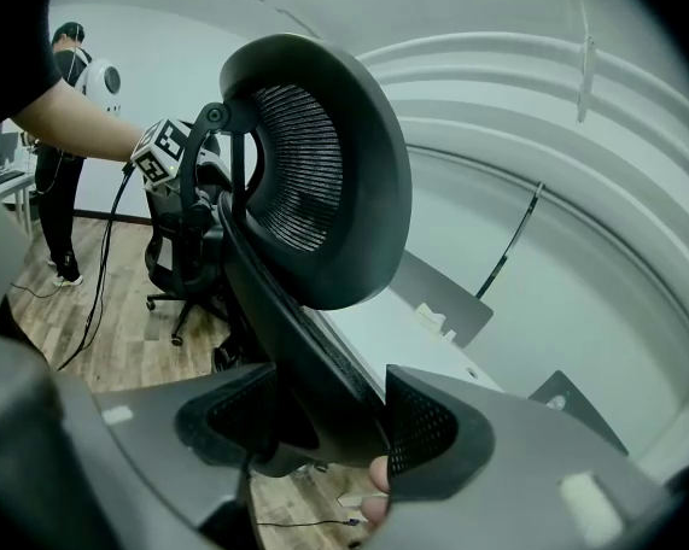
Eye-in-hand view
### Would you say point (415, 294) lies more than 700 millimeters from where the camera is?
yes

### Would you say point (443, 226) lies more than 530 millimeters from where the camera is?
yes

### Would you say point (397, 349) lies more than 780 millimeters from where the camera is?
no

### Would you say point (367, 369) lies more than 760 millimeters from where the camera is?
no

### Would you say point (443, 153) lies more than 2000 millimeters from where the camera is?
no

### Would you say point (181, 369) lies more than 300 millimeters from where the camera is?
yes

